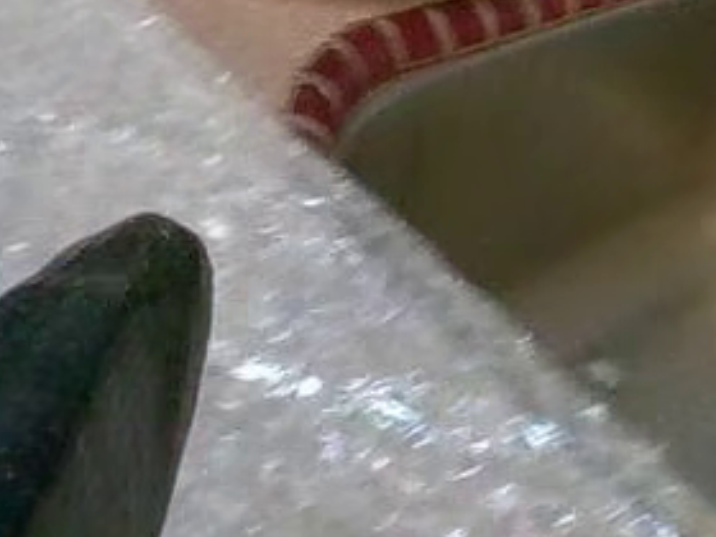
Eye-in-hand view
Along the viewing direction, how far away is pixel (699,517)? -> 15.8 cm
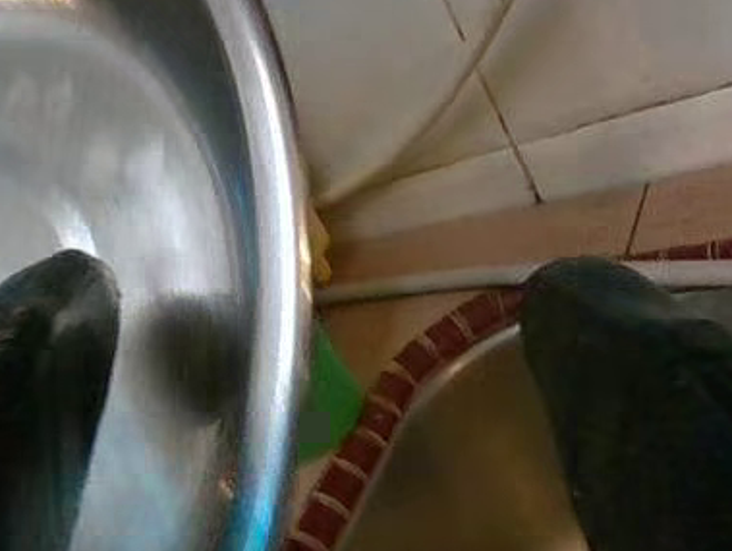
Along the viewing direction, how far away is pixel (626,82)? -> 37.7 cm
